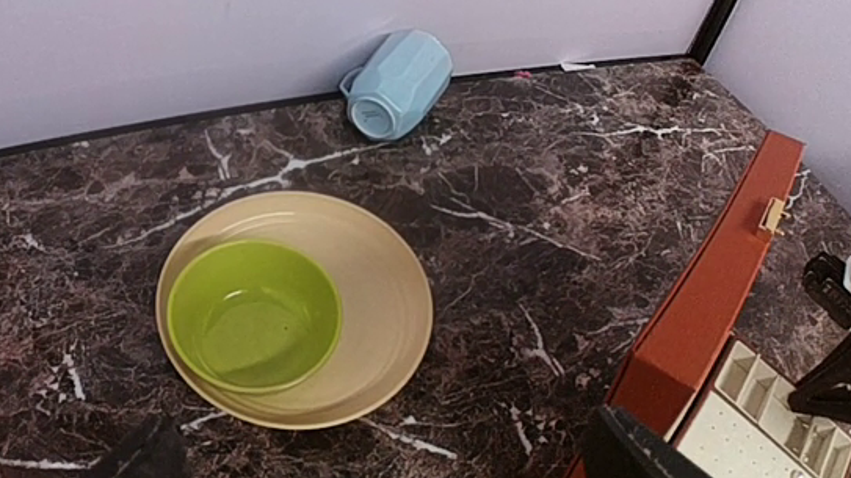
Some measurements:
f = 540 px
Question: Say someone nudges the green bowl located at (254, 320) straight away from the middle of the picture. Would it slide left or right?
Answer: left

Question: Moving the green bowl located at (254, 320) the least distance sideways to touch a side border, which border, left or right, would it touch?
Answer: left

